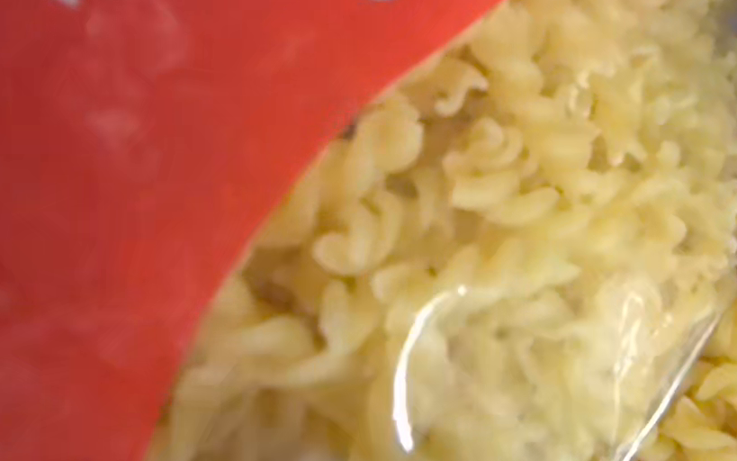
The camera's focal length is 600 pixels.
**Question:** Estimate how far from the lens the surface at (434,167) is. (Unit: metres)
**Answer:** ~0.080 m

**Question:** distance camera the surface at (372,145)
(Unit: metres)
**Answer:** ~0.077 m

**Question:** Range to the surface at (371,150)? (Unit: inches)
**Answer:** ~3.1 in

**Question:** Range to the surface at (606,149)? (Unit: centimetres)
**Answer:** ~8.7 cm

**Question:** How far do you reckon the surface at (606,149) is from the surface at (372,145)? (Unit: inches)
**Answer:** ~1.4 in

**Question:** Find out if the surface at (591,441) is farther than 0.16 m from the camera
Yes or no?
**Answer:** no

